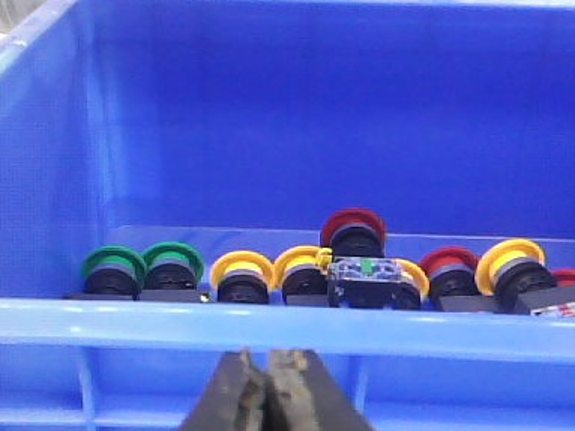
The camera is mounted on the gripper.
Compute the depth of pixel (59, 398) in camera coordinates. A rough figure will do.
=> 18 centimetres
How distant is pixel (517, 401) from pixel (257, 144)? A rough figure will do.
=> 30 centimetres
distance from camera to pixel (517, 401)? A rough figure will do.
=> 18 centimetres
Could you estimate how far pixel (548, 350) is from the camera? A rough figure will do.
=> 17 centimetres
